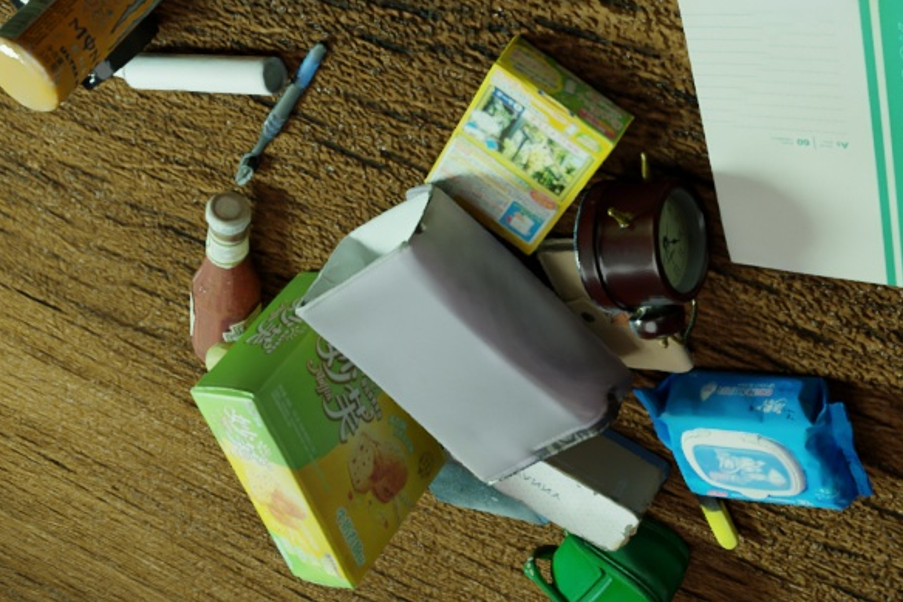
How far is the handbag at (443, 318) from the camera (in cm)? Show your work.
Opposite edges: (354, 231), (585, 441)
Physical span ≈ 21.5 cm
Apparent span = sqrt((585 - 354)^2 + (441 - 231)^2) = 312 px
Focal length ≈ 1420 px
Distance from the camera = focal length * physical span / apparent span = 1420 * 21.5 / 312 = 97.9 cm
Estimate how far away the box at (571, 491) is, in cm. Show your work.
Opposite edges: (506, 477), (624, 545)
Physical span ≈ 10.8 cm
Apparent span = sqrt((624 - 506)^2 + (545 - 477)^2) = 136 px
Distance from the camera = focal length * physical span / apparent span = 1420 * 10.8 / 136 = 112.8 cm
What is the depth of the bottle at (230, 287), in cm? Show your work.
Opposite edges: (224, 191), (206, 360)
Physical span ≈ 14.2 cm
Apparent span = sqrt((224 - 206)^2 + (360 - 191)^2) = 170 px
Distance from the camera = focal length * physical span / apparent span = 1420 * 14.2 / 170 = 118.6 cm
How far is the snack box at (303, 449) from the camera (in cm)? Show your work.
Opposite edges: (245, 320), (397, 531)
Physical span ≈ 21.0 cm
Apparent span = sqrt((397 - 245)^2 + (531 - 320)^2) = 260 px
Distance from the camera = focal length * physical span / apparent span = 1420 * 21.0 / 260 = 114.7 cm
